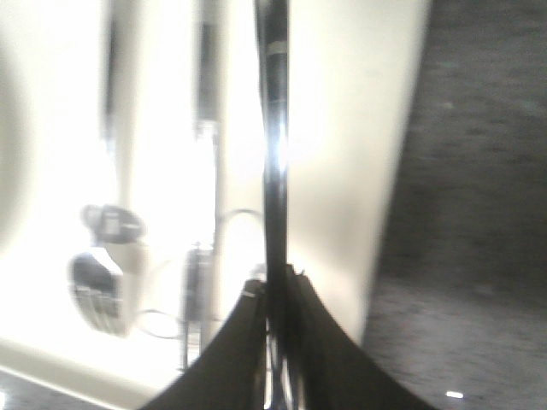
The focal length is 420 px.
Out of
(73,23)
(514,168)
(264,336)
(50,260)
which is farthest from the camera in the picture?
(50,260)

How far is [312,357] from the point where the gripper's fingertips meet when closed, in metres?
0.041

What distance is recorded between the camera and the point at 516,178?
15.2 centimetres

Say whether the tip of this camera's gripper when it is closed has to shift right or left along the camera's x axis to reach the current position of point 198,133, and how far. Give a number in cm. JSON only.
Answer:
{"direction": "left", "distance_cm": 3.3}

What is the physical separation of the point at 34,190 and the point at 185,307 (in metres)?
0.088

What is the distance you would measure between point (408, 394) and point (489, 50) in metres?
0.127

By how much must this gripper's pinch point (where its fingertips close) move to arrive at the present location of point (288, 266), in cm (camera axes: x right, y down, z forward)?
(0.2, -1.2, 0.3)

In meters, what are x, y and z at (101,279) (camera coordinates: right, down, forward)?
(-0.073, 0.036, 0.182)

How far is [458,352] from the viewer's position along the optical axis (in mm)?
169

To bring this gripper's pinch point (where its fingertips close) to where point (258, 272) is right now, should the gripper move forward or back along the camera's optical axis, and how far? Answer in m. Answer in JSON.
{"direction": "forward", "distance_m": 0.063}

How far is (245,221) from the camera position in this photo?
0.176 meters

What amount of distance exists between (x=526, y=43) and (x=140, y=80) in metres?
0.143

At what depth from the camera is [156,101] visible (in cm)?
17.4

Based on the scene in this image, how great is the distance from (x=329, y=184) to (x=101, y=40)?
0.361ft

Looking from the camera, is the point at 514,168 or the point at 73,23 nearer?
the point at 514,168

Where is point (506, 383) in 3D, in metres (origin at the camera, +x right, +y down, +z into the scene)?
(0.093, 0.074, 0.167)

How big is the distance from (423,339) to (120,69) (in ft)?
0.542

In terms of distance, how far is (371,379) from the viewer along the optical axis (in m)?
0.068

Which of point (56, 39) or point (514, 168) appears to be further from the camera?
point (56, 39)

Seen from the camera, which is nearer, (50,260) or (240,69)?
(240,69)

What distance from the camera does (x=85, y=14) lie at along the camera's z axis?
6.82 inches

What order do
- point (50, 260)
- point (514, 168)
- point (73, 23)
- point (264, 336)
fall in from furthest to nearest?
1. point (50, 260)
2. point (73, 23)
3. point (514, 168)
4. point (264, 336)

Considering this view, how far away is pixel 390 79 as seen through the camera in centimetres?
15.2

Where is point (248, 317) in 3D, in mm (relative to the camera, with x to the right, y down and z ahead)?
(-5, 26, 91)

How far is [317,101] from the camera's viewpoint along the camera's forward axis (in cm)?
15.9

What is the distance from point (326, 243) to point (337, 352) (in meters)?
0.094

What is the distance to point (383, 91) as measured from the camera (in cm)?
15.3
